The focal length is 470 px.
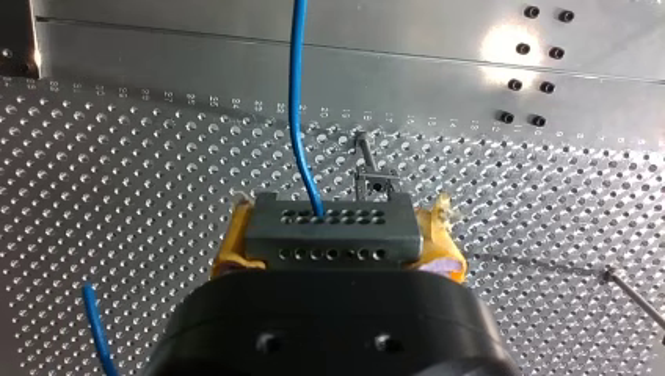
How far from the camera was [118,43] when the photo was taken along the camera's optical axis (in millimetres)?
405

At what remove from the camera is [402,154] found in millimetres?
446

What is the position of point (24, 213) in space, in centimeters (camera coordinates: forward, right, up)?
(46.3, -30.1, -2.0)

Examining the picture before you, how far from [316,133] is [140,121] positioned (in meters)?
0.16

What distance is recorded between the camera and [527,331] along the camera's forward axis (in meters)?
0.52

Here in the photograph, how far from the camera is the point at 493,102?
42.9cm

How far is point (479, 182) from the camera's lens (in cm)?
45.7

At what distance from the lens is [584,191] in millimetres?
463

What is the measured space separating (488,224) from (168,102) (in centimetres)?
33.0

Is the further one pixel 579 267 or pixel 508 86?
pixel 579 267

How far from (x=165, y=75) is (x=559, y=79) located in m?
0.35

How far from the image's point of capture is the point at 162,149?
1.445 feet

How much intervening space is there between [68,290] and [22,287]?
4.7cm

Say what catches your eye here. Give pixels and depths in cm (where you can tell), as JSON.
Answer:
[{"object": "blue cable", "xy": [294, 101]}, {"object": "grey connector", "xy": [330, 213]}, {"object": "clip post", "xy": [372, 173], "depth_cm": 32.7}]

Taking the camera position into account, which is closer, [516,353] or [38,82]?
[38,82]

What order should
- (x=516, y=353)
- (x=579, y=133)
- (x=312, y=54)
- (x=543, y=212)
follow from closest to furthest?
(x=312, y=54) → (x=579, y=133) → (x=543, y=212) → (x=516, y=353)

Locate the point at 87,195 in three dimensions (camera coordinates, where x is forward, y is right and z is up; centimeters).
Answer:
(45.8, -23.6, -0.1)

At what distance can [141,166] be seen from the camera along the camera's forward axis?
0.45 metres
